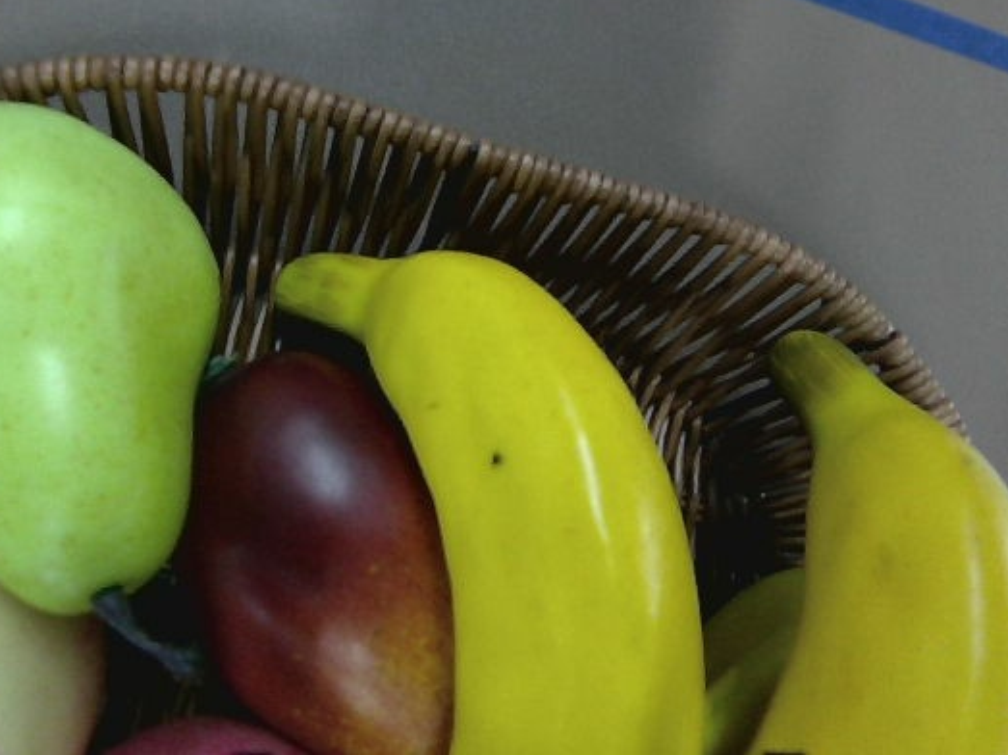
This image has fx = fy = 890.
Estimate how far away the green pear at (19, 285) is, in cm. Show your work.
Real span: about 8.2 cm
Endpoints: (19, 104), (19, 596)
Span in the image = 596 - 104 = 492 px
Depth = focal length * real span / span in the image = 890 * 8.2 / 492 = 14.8 cm
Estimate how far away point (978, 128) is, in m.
0.256
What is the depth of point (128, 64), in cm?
17.4
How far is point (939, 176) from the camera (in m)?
0.254
